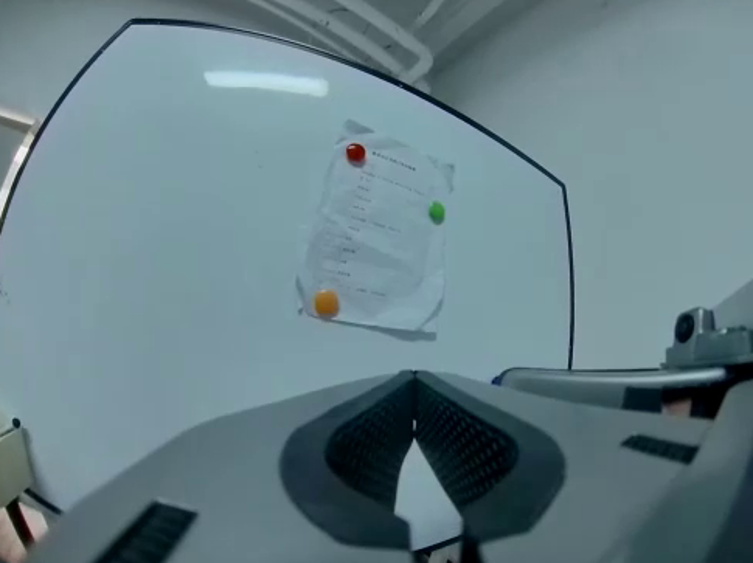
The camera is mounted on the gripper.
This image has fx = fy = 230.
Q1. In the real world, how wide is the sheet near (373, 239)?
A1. 19.8 cm.

